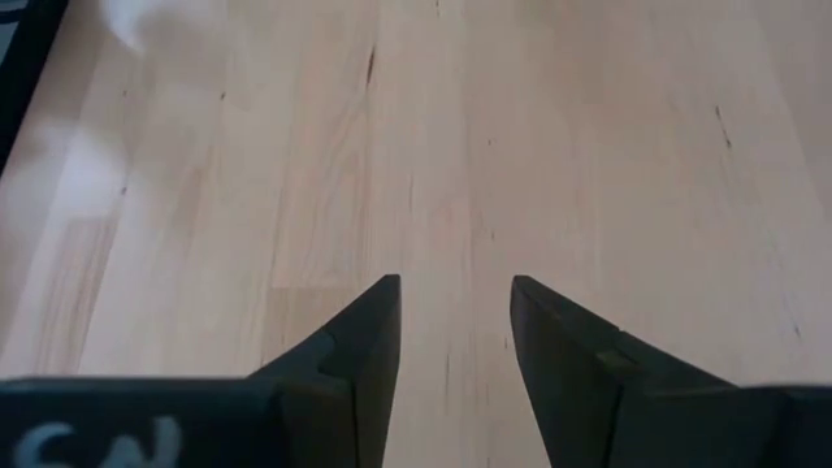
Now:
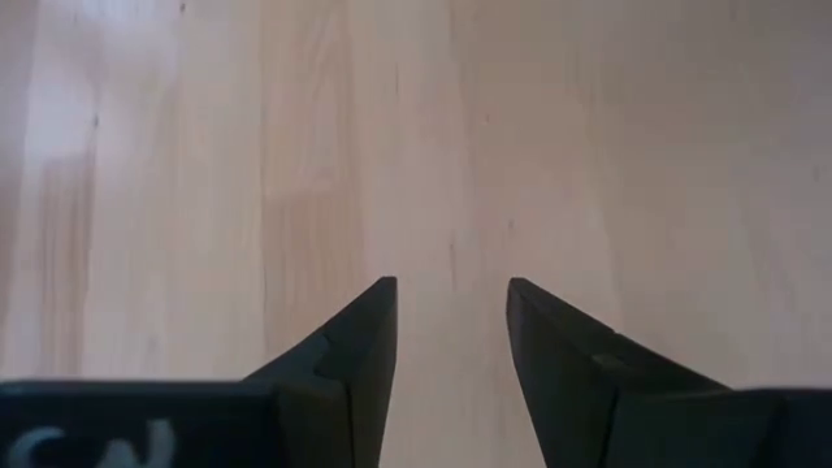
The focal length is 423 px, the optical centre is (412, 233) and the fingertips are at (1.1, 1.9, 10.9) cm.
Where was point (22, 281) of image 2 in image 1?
[21, 323]
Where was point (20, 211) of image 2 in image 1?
[32, 265]
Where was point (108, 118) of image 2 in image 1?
[136, 188]
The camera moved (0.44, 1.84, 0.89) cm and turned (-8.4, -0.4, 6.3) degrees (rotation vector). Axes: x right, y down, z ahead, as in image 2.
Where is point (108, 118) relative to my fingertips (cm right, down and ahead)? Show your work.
Same point in image 1: (136, 188)
Lens distortion: small
Corrected for the turn = (136, 188) rotated by (8.4, 0.4, -6.3) degrees = (128, 156)
Disparity in y = 156 − 118 = 38 px
Pixels from centre = 156 − 233 = -77 px
Depth = (focal length × move down − pixels from centre × move ahead) ÷ disparity = (423 × 1.84 − (-77) × 0.89) ÷ 38 = (778.32 − (-68.53)) ÷ 38 = 846.85 ÷ 38 = 22.3 cm
Right of the camera ≈ -16.3 cm
Down from the camera ≈ -6.1 cm
Offset = (right, down, depth) − fingertips = (-16.3, -6.1, 22.3) − (1.1, 1.9, 10.9) = (-17.4, -8.0, 11.4) cm
Between the fingers? no
